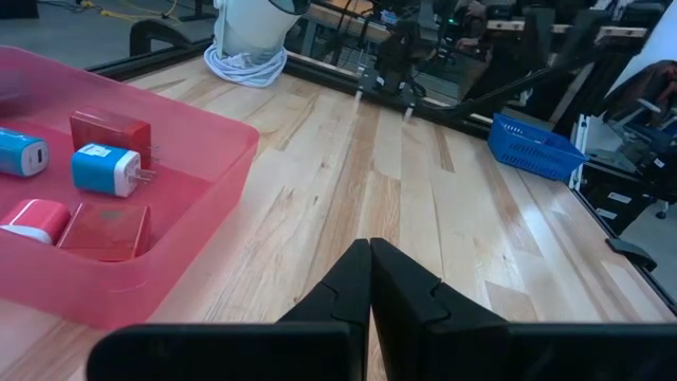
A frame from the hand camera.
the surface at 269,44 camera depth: 58.3 cm
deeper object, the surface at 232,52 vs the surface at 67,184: the surface at 232,52
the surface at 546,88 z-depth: 70.1 cm
